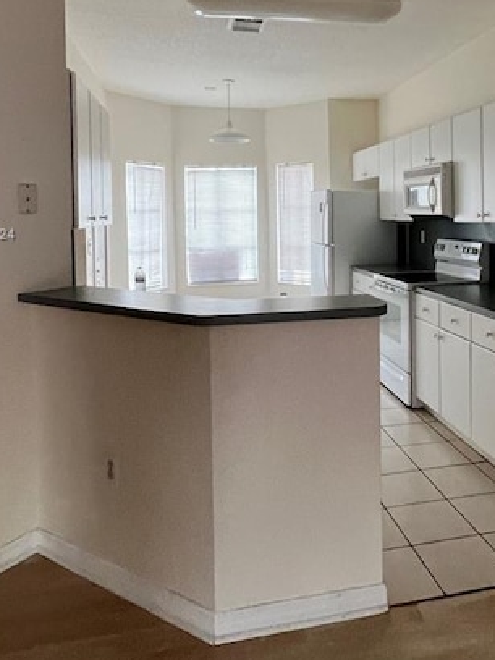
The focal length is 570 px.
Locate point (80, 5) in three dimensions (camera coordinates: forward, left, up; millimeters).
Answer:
(3273, 999, 1965)

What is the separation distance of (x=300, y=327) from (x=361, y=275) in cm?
309

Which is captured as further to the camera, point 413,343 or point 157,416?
point 413,343

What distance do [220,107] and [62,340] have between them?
4.83 m

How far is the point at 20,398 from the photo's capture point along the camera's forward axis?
8.20ft

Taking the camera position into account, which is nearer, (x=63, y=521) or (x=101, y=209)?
(x=63, y=521)

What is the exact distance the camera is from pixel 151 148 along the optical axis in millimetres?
6185

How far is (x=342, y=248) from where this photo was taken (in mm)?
5137

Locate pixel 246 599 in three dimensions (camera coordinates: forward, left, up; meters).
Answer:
(2.04, -0.02, -0.85)

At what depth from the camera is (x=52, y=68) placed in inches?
94.0

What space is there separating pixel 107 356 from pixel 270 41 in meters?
2.79

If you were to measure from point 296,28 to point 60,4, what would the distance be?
69.2 inches

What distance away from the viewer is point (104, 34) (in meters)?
3.79

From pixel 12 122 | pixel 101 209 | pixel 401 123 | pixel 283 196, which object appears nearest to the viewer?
pixel 12 122

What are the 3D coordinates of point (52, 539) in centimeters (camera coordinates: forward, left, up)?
(259, 76, -80)

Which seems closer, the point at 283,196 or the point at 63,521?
the point at 63,521

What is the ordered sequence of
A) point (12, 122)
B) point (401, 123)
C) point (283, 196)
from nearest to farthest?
point (12, 122)
point (401, 123)
point (283, 196)

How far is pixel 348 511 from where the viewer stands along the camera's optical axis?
80.1 inches

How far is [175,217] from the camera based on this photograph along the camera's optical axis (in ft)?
22.0

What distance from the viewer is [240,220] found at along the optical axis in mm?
6788

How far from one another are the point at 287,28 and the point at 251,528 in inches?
121

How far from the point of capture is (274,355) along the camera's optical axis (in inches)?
74.7

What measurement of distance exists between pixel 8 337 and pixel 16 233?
411 millimetres
